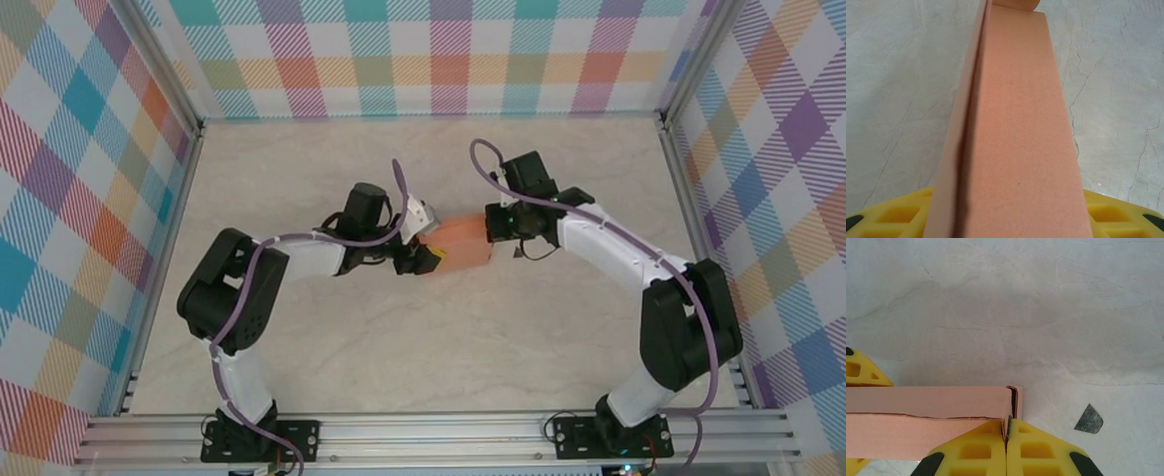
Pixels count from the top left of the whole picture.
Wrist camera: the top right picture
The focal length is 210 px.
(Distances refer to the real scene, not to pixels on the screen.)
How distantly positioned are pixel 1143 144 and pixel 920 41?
274 mm

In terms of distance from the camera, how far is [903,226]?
0.186ft

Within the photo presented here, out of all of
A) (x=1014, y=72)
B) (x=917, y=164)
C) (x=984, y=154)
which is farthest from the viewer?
(x=917, y=164)

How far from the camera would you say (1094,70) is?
0.264 meters

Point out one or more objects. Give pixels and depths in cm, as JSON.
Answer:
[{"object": "paper box", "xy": [1014, 137], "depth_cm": 5.7}]

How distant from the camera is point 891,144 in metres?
0.168

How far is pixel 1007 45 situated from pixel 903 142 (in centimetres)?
13.4

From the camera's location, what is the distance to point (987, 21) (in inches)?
3.55

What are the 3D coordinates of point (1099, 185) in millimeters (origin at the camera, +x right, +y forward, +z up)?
(82, 178, -58)

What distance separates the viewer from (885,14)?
0.865 ft

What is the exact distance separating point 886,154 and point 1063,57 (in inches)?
9.11

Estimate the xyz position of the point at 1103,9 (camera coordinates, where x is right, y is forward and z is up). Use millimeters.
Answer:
(174, 363, 195)

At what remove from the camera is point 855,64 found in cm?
20.9

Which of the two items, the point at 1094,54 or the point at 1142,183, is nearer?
the point at 1142,183

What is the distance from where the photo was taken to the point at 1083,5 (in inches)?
14.15

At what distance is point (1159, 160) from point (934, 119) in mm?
219

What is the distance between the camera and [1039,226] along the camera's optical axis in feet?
0.149

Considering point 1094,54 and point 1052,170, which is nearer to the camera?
point 1052,170
